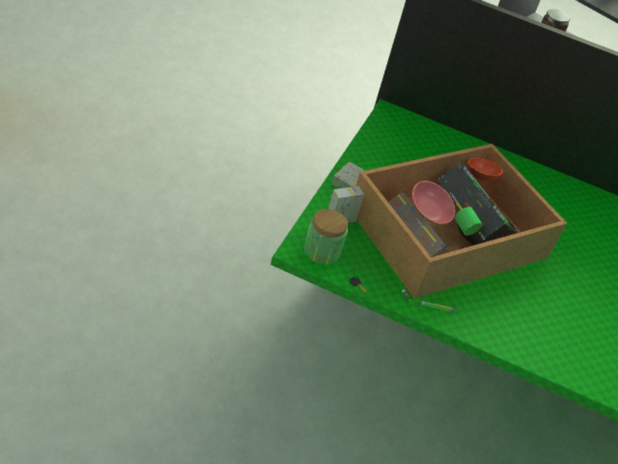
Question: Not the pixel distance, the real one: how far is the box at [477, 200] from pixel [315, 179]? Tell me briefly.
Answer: About 134 centimeters, straight-line.

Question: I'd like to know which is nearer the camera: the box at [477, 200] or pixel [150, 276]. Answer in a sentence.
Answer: The box at [477, 200] is the nearer one.

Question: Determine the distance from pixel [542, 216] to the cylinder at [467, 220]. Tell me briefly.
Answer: Close to 21 centimeters.

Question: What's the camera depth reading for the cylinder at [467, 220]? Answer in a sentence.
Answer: The cylinder at [467, 220] sits about 198 centimeters away.

